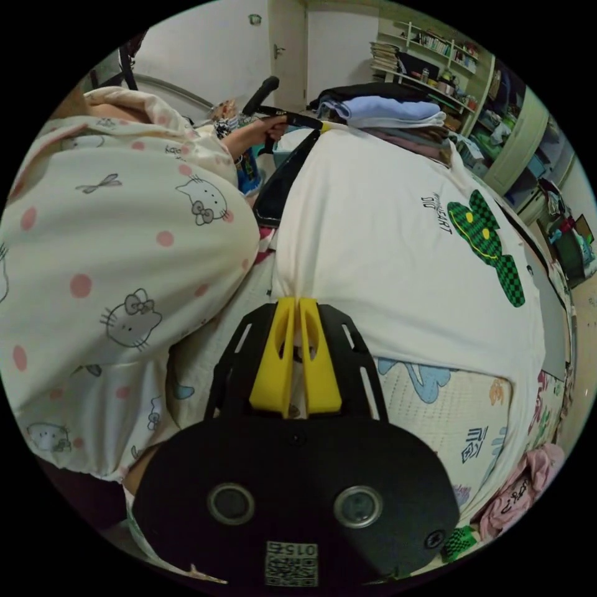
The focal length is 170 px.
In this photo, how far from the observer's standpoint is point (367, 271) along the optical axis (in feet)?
1.080

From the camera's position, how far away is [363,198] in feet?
1.336

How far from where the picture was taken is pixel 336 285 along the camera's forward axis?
12.83 inches

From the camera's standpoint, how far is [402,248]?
350 millimetres

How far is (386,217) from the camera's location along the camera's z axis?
0.381 metres
